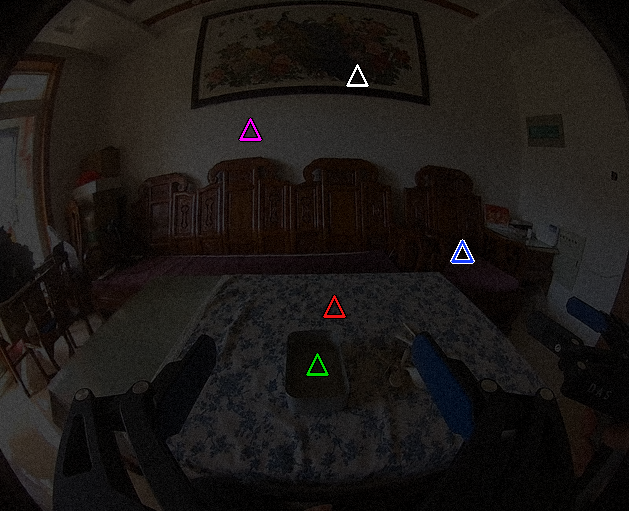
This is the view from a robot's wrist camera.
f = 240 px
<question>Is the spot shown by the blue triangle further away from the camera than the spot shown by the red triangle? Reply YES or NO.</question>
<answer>YES</answer>
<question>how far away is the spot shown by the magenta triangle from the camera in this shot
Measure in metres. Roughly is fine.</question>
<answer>Estimated at 1.5 meters.</answer>
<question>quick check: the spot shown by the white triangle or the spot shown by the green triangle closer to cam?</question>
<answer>Closer: the spot shown by the green triangle</answer>
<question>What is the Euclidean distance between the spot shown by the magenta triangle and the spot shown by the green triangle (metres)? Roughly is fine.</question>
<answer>Close to 1.6 meters.</answer>
